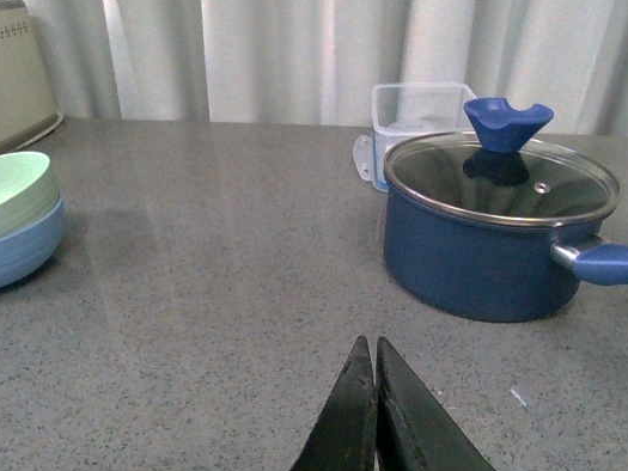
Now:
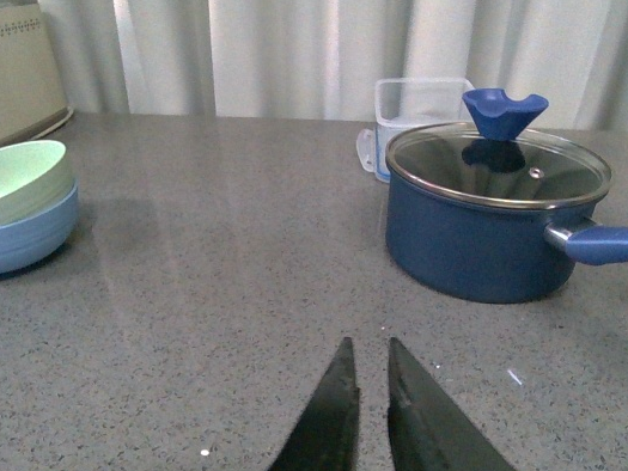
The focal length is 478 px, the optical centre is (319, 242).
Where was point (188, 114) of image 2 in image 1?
[180, 119]
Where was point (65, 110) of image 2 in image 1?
[54, 116]
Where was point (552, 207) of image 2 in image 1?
[558, 224]
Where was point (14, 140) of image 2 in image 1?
[0, 149]
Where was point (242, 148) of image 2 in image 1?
[236, 156]
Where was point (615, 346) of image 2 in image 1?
[624, 368]
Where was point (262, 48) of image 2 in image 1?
[256, 52]
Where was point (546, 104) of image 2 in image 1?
[550, 115]
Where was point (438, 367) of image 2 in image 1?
[440, 393]
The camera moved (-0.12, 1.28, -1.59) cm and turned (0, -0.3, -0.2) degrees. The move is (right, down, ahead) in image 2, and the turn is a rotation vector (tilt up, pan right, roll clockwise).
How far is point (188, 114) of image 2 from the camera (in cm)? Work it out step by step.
In image 1: (180, 119)
Lens distortion: small
With the camera's turn undone = (180, 119) rotated by (0, 0.3, 0.2) degrees = (183, 119)
Disparity in x = 183 - 188 = -5 px, too small to triangulate
Estimated depth ~ 81.9 cm
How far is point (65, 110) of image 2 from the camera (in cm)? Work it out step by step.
In image 1: (54, 116)
Lens distortion: small
With the camera's turn undone = (54, 116) rotated by (0, 0.3, 0.2) degrees = (58, 115)
Disparity in x = 58 - 65 = -7 px, too small to triangulate
Estimated depth ~ 77.6 cm
